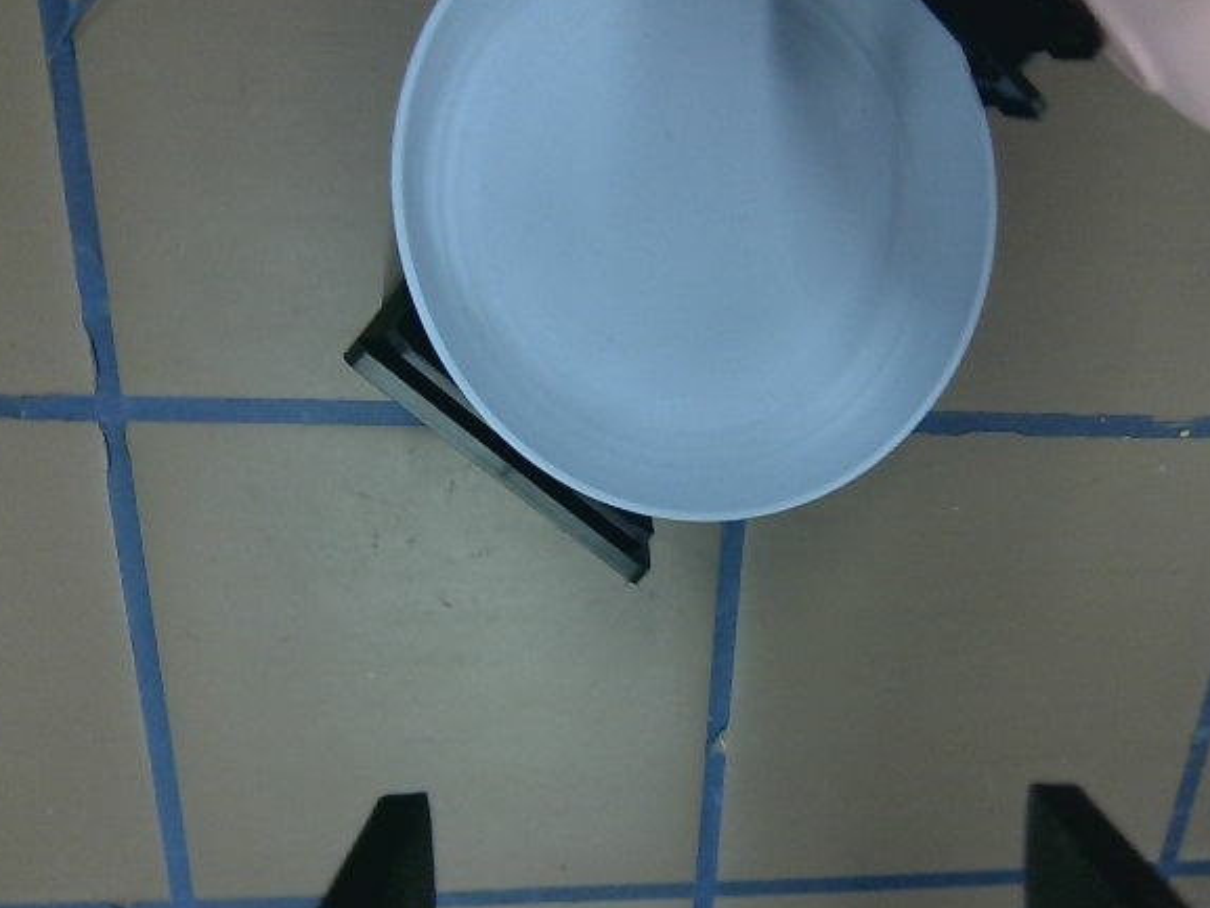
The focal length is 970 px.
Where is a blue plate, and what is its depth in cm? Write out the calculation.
Pixel: (690, 231)
Edges: (401, 270), (990, 270)
Size in pixels = 990 - 401 = 589 px
Real size ≈ 18.5 cm
Distance = focal length × real size / size in pixels = 970 × 18.5 / 589 = 30.5 cm
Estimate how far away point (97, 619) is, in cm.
36.7
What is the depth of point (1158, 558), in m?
0.416
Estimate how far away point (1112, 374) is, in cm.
38.3
